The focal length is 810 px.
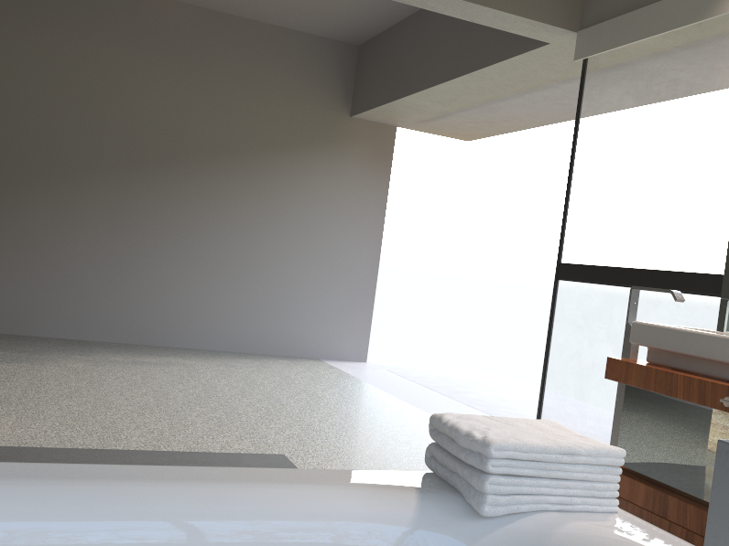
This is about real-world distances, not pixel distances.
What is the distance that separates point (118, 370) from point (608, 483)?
4602 mm

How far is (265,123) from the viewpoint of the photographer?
744cm

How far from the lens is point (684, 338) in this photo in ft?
9.00

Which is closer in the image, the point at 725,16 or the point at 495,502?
the point at 495,502

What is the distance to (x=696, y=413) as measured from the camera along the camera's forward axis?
2.64 metres

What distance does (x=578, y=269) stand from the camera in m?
4.17

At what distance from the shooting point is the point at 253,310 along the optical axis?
7.49 metres

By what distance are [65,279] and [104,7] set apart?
90.7 inches

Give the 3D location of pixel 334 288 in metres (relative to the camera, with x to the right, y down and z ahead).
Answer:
(-0.28, 0.15, 7.76)

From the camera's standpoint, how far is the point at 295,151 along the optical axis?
7.55 meters

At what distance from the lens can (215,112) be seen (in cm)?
728

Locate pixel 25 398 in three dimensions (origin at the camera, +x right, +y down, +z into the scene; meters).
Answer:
(-1.80, 0.67, 4.40)

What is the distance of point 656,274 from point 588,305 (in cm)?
299

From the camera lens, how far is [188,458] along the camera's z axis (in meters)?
3.56

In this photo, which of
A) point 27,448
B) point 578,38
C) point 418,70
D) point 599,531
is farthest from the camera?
point 418,70

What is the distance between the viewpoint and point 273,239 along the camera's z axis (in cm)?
752

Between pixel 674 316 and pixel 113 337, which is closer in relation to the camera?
pixel 674 316

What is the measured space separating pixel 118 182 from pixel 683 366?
5422mm

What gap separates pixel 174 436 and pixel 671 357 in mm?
2331

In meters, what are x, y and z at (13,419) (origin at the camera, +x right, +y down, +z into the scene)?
(-1.65, 0.69, 3.90)

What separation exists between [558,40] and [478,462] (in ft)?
11.4

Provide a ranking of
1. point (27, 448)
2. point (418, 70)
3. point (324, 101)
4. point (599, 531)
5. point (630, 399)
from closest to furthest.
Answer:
point (599, 531)
point (630, 399)
point (27, 448)
point (418, 70)
point (324, 101)

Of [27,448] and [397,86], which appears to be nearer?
[27,448]
